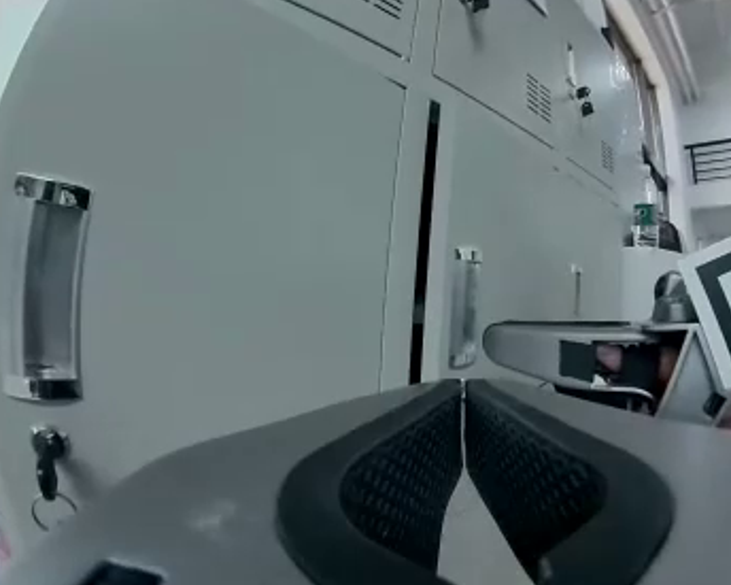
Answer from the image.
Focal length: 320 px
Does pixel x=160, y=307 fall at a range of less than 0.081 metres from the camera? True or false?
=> false
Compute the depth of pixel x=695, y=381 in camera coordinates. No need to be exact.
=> 10 centimetres
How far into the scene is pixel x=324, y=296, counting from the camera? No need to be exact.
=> 24 centimetres
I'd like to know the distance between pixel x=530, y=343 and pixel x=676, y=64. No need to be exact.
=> 669 centimetres
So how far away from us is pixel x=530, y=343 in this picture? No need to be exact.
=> 18 centimetres
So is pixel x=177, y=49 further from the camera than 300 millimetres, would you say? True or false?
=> false
